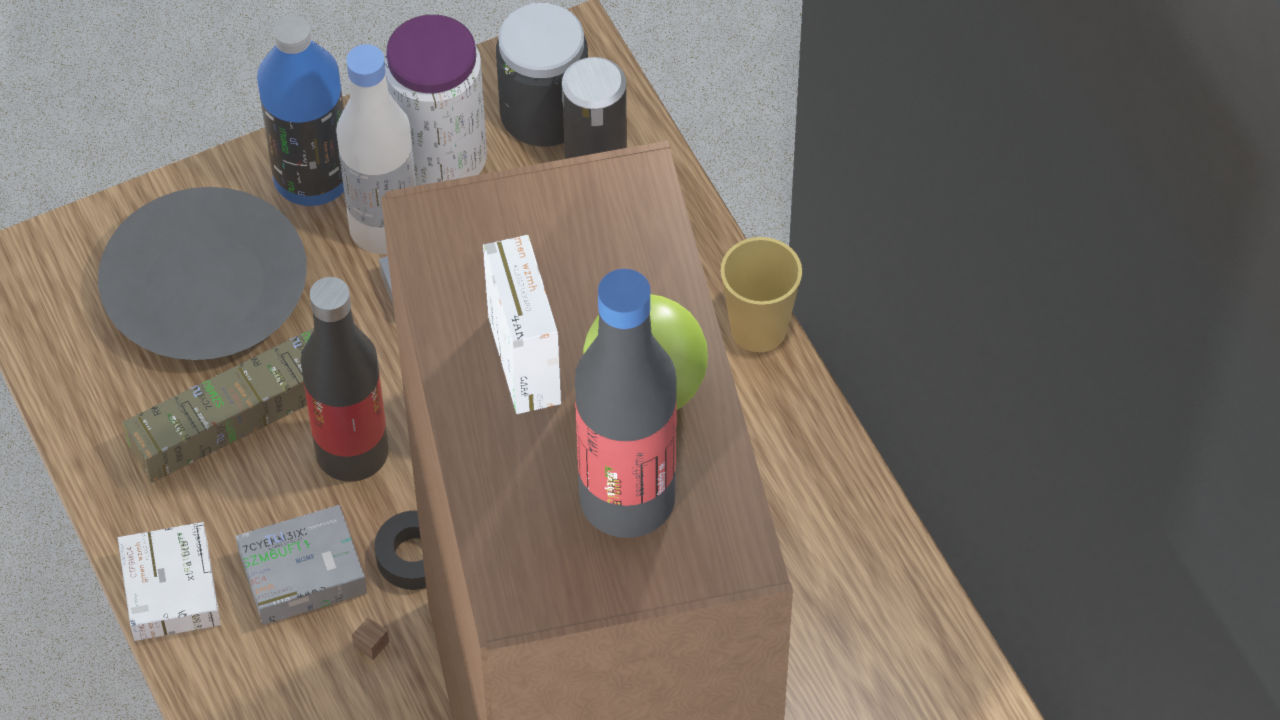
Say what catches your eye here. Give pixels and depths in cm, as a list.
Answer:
- jar [536, 70]: 293.1 cm
- bottle [626, 414]: 205.1 cm

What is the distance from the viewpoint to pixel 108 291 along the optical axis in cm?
292.2

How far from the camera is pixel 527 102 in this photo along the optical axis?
2967mm

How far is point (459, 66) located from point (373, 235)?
0.168 meters

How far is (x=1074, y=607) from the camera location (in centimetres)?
323.9

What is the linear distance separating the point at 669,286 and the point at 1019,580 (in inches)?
45.99

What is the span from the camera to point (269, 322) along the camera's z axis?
2.908m

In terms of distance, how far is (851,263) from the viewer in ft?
11.346

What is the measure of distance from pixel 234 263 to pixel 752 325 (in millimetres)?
446

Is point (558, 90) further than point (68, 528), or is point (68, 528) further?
point (68, 528)

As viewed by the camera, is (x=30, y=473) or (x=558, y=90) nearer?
(x=558, y=90)

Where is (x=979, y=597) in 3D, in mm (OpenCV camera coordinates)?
(338, 237, 3494)

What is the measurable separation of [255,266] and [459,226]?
0.688 metres

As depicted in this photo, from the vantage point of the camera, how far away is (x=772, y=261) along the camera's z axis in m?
2.883

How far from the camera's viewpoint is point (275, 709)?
2734 millimetres

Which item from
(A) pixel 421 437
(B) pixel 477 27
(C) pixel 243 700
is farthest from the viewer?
(B) pixel 477 27

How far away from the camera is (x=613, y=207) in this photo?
230.5 cm

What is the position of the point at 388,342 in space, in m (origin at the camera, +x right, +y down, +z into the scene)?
(-0.209, -0.015, 2.917)
